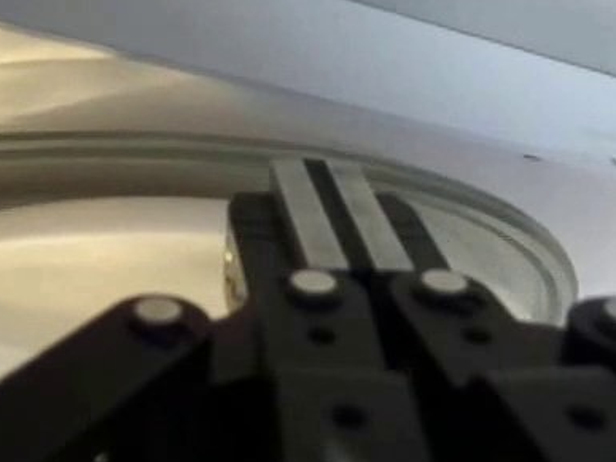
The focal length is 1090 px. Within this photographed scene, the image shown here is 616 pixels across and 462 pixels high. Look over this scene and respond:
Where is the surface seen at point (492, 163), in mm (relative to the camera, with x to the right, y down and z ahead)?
(38, -15, 240)

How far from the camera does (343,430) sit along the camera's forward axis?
0.099 m

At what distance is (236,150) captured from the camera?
0.212 metres

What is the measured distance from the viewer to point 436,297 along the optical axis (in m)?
0.133

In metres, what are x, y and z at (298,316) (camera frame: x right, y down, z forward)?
(-0.001, 0.009, 0.124)

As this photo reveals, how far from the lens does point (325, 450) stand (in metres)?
0.096

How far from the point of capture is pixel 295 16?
0.709ft

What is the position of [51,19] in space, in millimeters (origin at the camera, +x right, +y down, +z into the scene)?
(-43, -36, 179)

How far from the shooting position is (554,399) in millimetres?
109

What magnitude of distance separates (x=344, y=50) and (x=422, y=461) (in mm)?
137

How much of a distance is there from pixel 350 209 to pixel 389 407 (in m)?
0.058

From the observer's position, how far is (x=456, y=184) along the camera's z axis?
0.781 feet

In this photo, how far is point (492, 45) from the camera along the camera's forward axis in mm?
251

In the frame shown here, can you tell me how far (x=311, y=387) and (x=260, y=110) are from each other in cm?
10.9

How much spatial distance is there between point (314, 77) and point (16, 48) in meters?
0.061

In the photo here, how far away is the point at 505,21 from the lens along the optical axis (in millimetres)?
270
